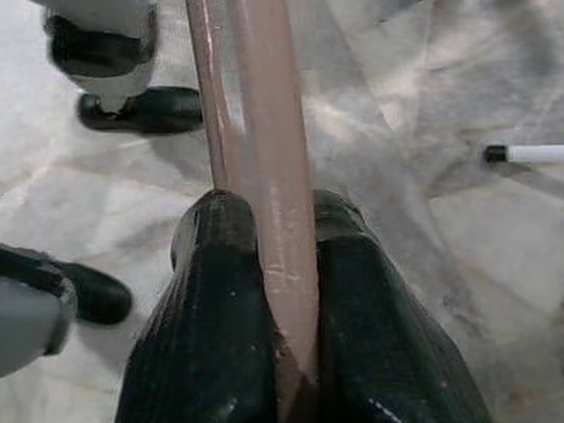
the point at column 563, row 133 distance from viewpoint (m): 0.843
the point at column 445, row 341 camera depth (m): 0.064
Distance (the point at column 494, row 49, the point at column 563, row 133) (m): 0.154
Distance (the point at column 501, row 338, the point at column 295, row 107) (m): 0.808
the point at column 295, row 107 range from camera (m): 0.067
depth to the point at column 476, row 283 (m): 0.802
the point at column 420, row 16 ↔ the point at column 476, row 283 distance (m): 0.390
